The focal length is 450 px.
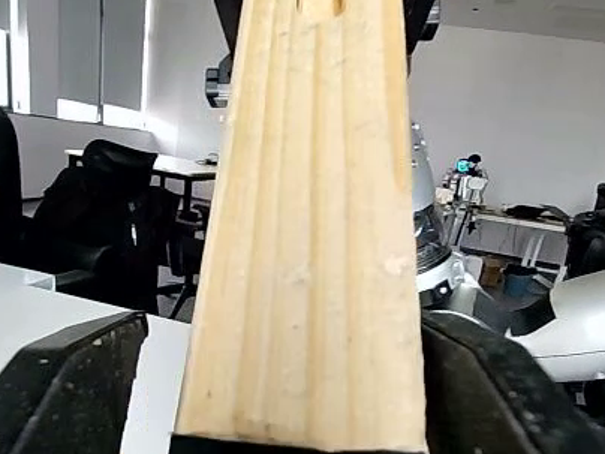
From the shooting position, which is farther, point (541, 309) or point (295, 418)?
point (541, 309)

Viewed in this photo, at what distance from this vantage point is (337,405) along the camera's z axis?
0.066m

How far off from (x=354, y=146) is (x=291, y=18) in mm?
35

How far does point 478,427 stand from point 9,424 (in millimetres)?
62

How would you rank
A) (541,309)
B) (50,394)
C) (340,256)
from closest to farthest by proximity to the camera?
1. (50,394)
2. (340,256)
3. (541,309)

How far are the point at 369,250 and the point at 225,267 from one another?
25mm

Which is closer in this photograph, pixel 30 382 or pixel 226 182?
pixel 30 382

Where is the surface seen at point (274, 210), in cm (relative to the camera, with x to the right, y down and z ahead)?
(-0.5, -0.3, 8.3)

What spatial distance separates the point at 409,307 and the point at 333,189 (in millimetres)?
25

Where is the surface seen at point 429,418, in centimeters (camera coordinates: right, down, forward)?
(2.1, 3.2, 7.5)

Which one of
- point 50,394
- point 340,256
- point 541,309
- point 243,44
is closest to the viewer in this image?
point 50,394

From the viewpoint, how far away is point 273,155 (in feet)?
0.291

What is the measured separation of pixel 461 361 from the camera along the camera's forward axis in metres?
0.069

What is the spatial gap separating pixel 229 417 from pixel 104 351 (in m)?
0.026

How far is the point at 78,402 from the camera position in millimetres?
63

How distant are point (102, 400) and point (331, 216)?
0.051 metres

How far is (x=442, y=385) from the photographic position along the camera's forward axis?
7.2 cm

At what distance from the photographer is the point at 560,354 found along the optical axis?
30.2 cm

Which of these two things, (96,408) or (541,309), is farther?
(541,309)

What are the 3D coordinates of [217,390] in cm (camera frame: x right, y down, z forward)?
(-1.3, 2.5, 6.7)

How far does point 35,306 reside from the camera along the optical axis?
68.3cm

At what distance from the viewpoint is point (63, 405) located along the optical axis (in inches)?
2.29

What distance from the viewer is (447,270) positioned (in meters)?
0.318
